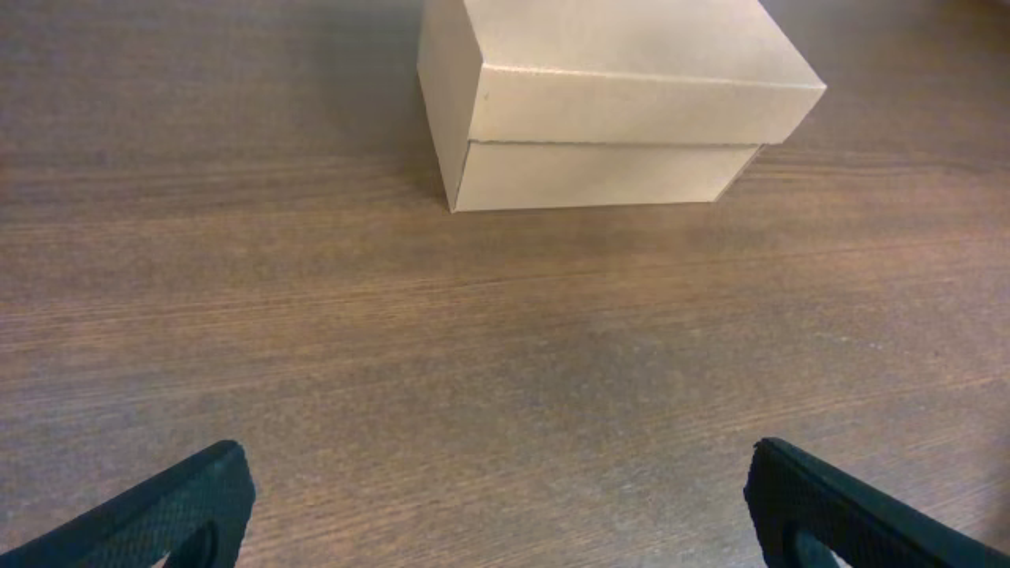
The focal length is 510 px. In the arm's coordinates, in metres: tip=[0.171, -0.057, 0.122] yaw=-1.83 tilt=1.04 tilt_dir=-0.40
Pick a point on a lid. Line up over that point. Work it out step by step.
Lid: at (633, 71)
Spot straight below the gripper: (421, 543)
Offset right in the picture ≈ 0.068 m
Offset up in the picture ≈ 0.191 m
Picture right, in the arm's axes = (cos(yaw), sin(yaw)) = (cos(-1.83), sin(-1.83)) = (-0.256, -0.967)
Picture up, in the arm's axes = (-sin(yaw), cos(yaw)) = (0.967, -0.256)
Move = offset right × picture right + offset up × picture up = 0.068 × (-0.256, -0.967) + 0.191 × (0.967, -0.256) = (0.167, -0.115) m
Goal = tip + move = (0.171, -0.057) + (0.167, -0.115) = (0.338, -0.172) m
Distance to move = √(0.167² + (-0.115)²) = 0.203 m
Lined up to begin with (within 0.02 m)? 0.203 ≥ 0.02, so no
